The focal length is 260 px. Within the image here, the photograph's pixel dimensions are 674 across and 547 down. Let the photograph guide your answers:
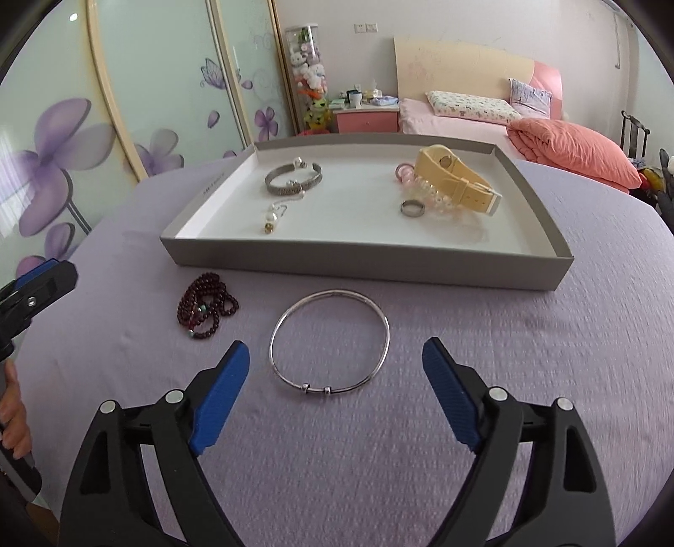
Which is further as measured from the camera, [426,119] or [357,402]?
[426,119]

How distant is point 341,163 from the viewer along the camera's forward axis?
0.299 meters

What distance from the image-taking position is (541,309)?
13.6 cm

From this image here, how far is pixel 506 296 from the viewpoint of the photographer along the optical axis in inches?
5.90

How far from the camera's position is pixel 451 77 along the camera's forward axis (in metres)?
1.402

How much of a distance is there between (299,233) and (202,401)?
168 millimetres

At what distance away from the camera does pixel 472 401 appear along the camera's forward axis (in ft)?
0.211

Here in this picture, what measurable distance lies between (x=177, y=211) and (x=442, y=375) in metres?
0.343

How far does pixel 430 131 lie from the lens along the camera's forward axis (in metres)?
1.161

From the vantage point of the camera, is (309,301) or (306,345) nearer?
(306,345)

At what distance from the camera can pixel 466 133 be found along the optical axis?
3.708 ft

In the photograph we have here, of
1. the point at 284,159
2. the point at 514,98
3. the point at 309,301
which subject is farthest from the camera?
the point at 514,98

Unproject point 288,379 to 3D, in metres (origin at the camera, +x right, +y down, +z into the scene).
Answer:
(-0.026, 0.059, 0.135)

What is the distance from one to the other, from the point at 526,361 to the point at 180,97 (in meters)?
1.296

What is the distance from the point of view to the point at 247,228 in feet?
0.763

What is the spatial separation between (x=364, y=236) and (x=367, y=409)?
131 mm

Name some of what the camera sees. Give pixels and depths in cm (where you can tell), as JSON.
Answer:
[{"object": "pearl earring", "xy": [272, 219], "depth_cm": 22.0}, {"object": "grey tray", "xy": [367, 269], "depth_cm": 16.6}, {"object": "purple tablecloth", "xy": [337, 442], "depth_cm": 10.9}, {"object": "yellow watch strap", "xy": [457, 177]}, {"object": "clear-and-pink bead bracelet", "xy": [430, 198]}, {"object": "dark red bead bracelet", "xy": [207, 305]}]

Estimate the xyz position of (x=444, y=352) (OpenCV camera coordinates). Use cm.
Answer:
(4.2, 3.1, 9.0)
